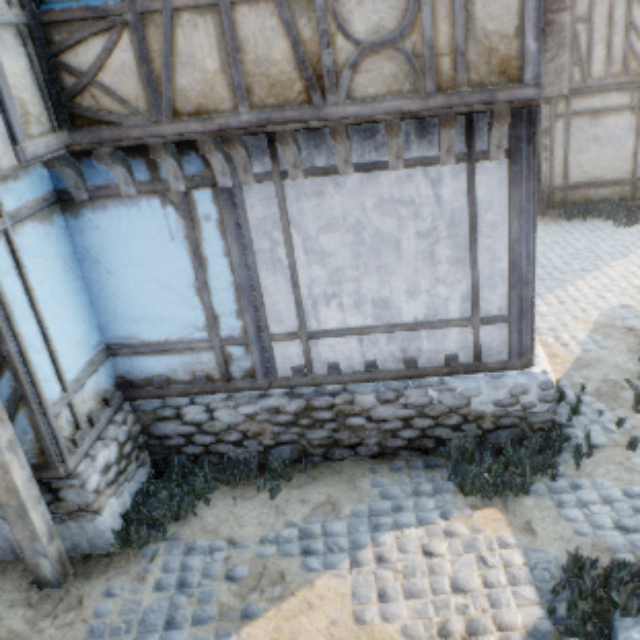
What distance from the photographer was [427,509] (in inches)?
275

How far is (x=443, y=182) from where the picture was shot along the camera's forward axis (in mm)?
6858

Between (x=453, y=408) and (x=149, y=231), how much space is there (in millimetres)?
3936

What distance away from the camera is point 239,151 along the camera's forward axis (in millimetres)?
6736

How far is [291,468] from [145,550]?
1938mm

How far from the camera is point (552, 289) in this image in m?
12.3

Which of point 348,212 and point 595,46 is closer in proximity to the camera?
point 348,212

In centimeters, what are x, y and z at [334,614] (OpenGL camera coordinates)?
(15, -272, -584)

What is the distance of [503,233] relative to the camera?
699cm

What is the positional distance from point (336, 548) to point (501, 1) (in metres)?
5.29

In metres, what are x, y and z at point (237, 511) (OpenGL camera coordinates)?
(-0.91, -2.21, -7.48)

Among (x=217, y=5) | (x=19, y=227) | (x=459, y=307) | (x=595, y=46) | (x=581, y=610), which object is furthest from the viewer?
(x=595, y=46)

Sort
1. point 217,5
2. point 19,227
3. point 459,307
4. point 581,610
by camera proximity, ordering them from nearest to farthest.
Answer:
point 581,610 < point 217,5 < point 19,227 < point 459,307

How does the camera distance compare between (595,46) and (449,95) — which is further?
(595,46)

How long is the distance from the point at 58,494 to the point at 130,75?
4121 mm

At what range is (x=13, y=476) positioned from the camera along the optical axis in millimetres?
6233

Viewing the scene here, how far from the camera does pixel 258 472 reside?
314 inches

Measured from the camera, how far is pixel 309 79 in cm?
604

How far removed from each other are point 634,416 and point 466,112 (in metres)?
4.54

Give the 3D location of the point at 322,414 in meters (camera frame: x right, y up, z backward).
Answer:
(0.06, -1.16, -7.84)

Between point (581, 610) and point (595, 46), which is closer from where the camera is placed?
point (581, 610)

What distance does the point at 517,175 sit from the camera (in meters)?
6.71

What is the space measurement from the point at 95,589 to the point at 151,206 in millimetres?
3974
